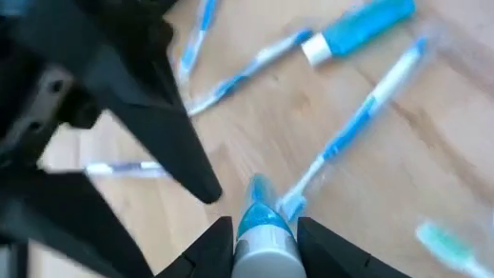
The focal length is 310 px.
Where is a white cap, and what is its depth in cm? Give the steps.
Pixel: (315, 48)
Edges: (310, 38), (323, 61)
Span in the image = sqrt((323 - 310)**2 + (61 - 38)**2) = 26 px
Physical span ~ 2.3 cm
Depth = focal length * physical span / span in the image = 310 * 2.3 / 26 = 27.4 cm
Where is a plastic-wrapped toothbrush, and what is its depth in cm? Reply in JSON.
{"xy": [275, 51], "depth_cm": 31.4}
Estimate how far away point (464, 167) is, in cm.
20.0
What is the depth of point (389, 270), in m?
0.07
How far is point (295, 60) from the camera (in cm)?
30.6
